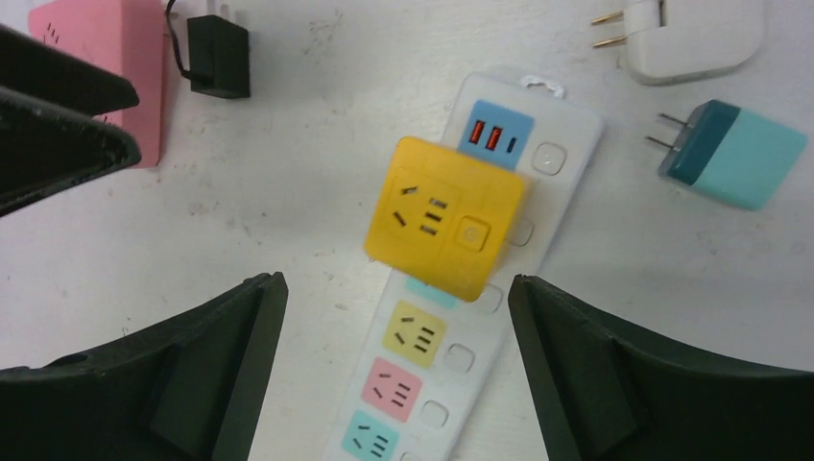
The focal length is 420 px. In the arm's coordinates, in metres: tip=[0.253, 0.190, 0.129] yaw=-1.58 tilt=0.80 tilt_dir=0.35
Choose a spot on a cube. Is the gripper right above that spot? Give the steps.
Cube: at (444, 218)
Where the gripper would land: (426, 259)
Offset right in the image ~ 0.008 m
Offset up in the image ~ 0.019 m
Image right, in the arm's axes = (cos(yaw), sin(yaw)) = (cos(-1.58), sin(-1.58)) = (-0.009, -1.000)
Image up, in the arm's axes = (-sin(yaw), cos(yaw)) = (1.000, -0.009)
Move = offset right * image right + offset up * image up = 0.008 * (-0.009, -1.000) + 0.019 * (1.000, -0.009) = (0.019, -0.008) m
Goal = tip + move = (0.253, 0.190) + (0.019, -0.008) = (0.272, 0.182) m
Distance to move = sqrt(0.019**2 + (-0.008)**2) = 0.021 m
Lined up (within 0.02 m)? 0.021 >= 0.02, so no
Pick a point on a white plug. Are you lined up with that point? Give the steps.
White plug: at (691, 35)
Where the gripper would land: (426, 259)
Offset right in the image ~ 0.114 m
Offset up in the image ~ 0.107 m
Image right, in the arm's axes = (cos(yaw), sin(yaw)) = (cos(-1.58), sin(-1.58)) = (-0.009, -1.000)
Image up, in the arm's axes = (-sin(yaw), cos(yaw)) = (1.000, -0.009)
Move = offset right * image right + offset up * image up = 0.114 * (-0.009, -1.000) + 0.107 * (1.000, -0.009) = (0.106, -0.115) m
Goal = tip + move = (0.253, 0.190) + (0.106, -0.115) = (0.359, 0.075) m
Distance to move = sqrt(0.106**2 + (-0.115)**2) = 0.156 m
Lined up (within 0.02 m)? 0.156 >= 0.02, so no
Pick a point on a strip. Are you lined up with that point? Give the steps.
Strip: at (433, 383)
Where the gripper would land: (426, 259)
Offset right in the image ~ -0.011 m
Offset up in the image ~ -0.089 m
Image right, in the arm's axes = (cos(yaw), sin(yaw)) = (cos(-1.58), sin(-1.58)) = (-0.009, -1.000)
Image up, in the arm's axes = (-sin(yaw), cos(yaw)) = (1.000, -0.009)
Move = offset right * image right + offset up * image up = -0.011 * (-0.009, -1.000) + (-0.089) * (1.000, -0.009) = (-0.089, 0.012) m
Goal = tip + move = (0.253, 0.190) + (-0.089, 0.012) = (0.164, 0.202) m
Distance to move = sqrt((-0.089)**2 + 0.012**2) = 0.090 m
Lined up (within 0.02 m)? 0.090 >= 0.02, so no
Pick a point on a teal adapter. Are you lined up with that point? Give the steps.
Teal adapter: at (735, 154)
Where the gripper would land: (426, 259)
Offset right in the image ~ 0.134 m
Offset up in the image ~ 0.048 m
Image right, in the arm's axes = (cos(yaw), sin(yaw)) = (cos(-1.58), sin(-1.58)) = (-0.009, -1.000)
Image up, in the arm's axes = (-sin(yaw), cos(yaw)) = (1.000, -0.009)
Move = offset right * image right + offset up * image up = 0.134 * (-0.009, -1.000) + 0.048 * (1.000, -0.009) = (0.047, -0.134) m
Goal = tip + move = (0.253, 0.190) + (0.047, -0.134) = (0.300, 0.056) m
Distance to move = sqrt(0.047**2 + (-0.134)**2) = 0.142 m
Lined up (within 0.02 m)? 0.142 >= 0.02, so no
